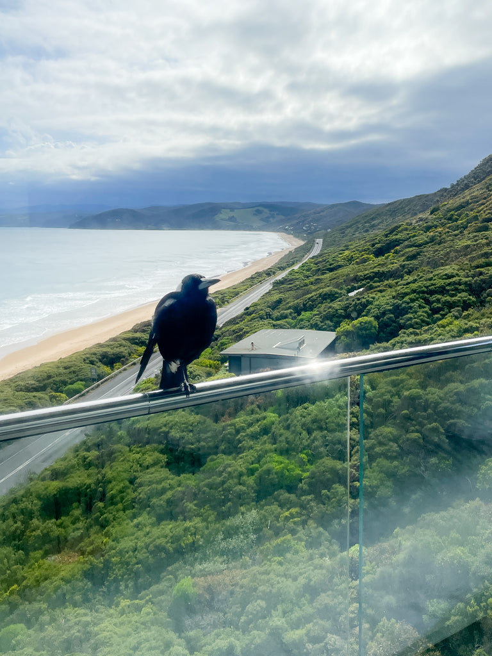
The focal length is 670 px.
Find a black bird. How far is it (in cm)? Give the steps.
Position in the image: (181, 330)
Edges: (161, 389), (199, 276)
Size in pixels = √((199 − 161)² + (389 − 276)²) = 119 px
True size ≈ 33.0 cm
Depth = focal length × true size / size in pixels = 670 × 33.0 / 119 = 185.8 cm
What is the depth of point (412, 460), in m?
1.766
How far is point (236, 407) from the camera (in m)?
1.613
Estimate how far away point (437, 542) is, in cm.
179.7
